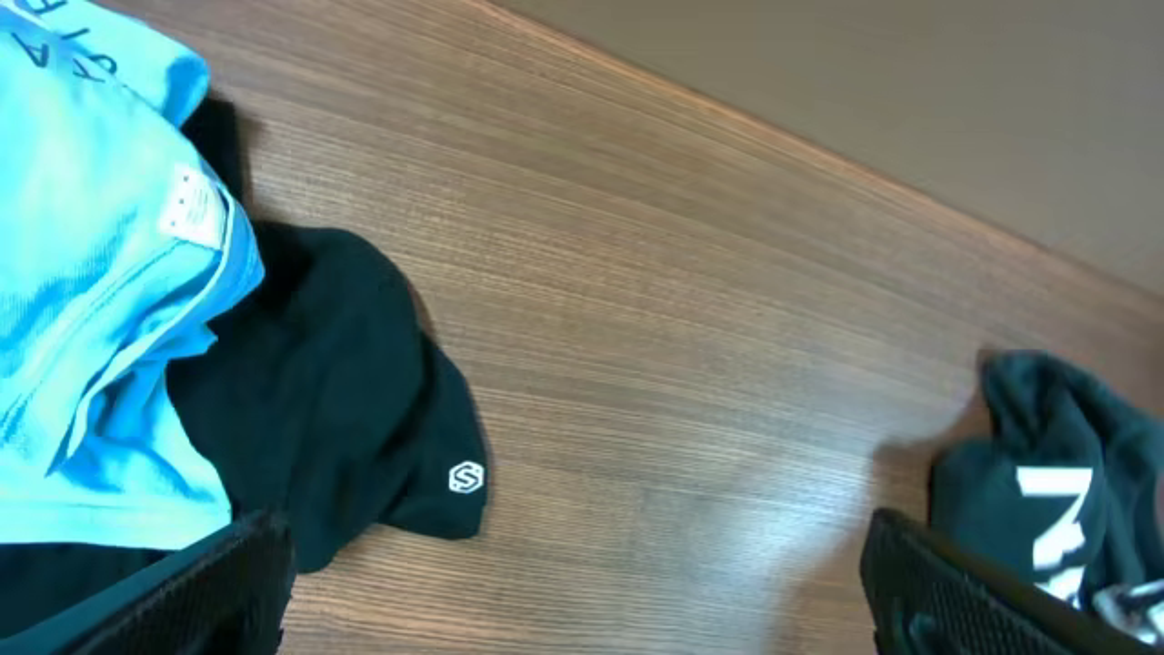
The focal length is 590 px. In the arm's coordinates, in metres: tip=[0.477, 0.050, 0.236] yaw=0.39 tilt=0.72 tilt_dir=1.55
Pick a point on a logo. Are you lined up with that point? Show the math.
Logo: at (466, 473)
Where the gripper would land if it went straight down: (433, 472)
Offset right in the image ≈ 0.017 m
Offset up in the image ≈ -0.001 m
Image right, in the arm's axes = (cos(yaw), sin(yaw)) = (cos(0.39), sin(0.39)) = (0.925, 0.380)
Image up, in the arm's axes = (-sin(yaw), cos(yaw)) = (-0.380, 0.925)
Move = offset right · image right + offset up · image up = 0.017 · (0.925, 0.380) + (-0.001) · (-0.380, 0.925) = (0.016, 0.006) m
Target = tip + move = (0.477, 0.050) + (0.016, 0.006) = (0.493, 0.056) m
Length of the move = √(0.016² + 0.006²) = 0.017 m
Lined up (within 0.02 m)? 0.017 < 0.02, so yes
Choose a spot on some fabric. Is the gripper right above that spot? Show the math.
Fabric: at (128, 244)
Where the gripper would land if it went straight down: (433, 472)
Offset right in the image ≈ -0.124 m
Offset up in the image ≈ 0.087 m
Image right, in the arm's axes = (cos(yaw), sin(yaw)) = (cos(0.39), sin(0.39)) = (0.925, 0.380)
Image up, in the arm's axes = (-sin(yaw), cos(yaw)) = (-0.380, 0.925)
Move = offset right · image right + offset up · image up = -0.124 · (0.925, 0.380) + 0.087 · (-0.380, 0.925) = (-0.148, 0.033) m
Target = tip + move = (0.477, 0.050) + (-0.148, 0.033) = (0.329, 0.083) m
Length of the move = √((-0.148)² + 0.033²) = 0.152 m
Lined up (within 0.02 m)? 0.152 ≥ 0.02, so no
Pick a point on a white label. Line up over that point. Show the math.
White label: at (191, 221)
Where the gripper would land if it went straight down: (433, 472)
Offset right in the image ≈ -0.105 m
Offset up in the image ≈ 0.098 m
Image right, in the arm's axes = (cos(yaw), sin(yaw)) = (cos(0.39), sin(0.39)) = (0.925, 0.380)
Image up, in the arm's axes = (-sin(yaw), cos(yaw)) = (-0.380, 0.925)
Move = offset right · image right + offset up · image up = -0.105 · (0.925, 0.380) + 0.098 · (-0.380, 0.925) = (-0.134, 0.051) m
Target = tip + move = (0.477, 0.050) + (-0.134, 0.051) = (0.343, 0.101) m
Length of the move = √((-0.134)² + 0.051²) = 0.143 m
Lined up already (within 0.02 m)? 0.143 ≥ 0.02, so no
